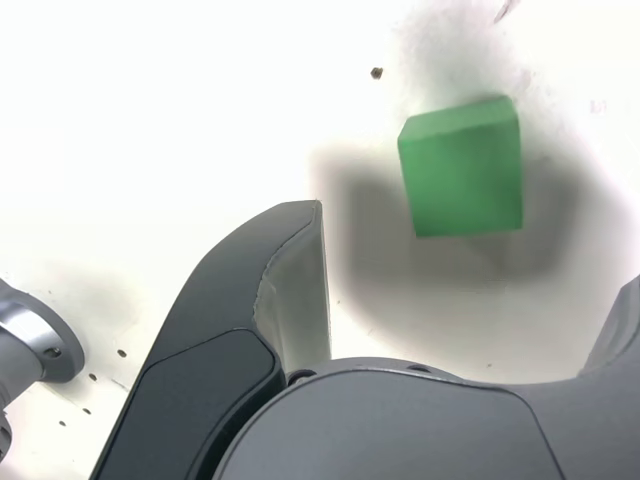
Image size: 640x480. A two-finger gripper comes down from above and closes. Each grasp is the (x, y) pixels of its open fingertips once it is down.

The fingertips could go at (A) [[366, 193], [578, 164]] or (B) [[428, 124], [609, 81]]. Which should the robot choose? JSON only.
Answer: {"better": "A", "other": "finger_hits_object"}

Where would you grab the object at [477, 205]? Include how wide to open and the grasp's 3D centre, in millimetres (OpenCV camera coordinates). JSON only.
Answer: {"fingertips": [[387, 171], [544, 146]], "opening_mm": 62, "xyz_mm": [60, -34, 163]}

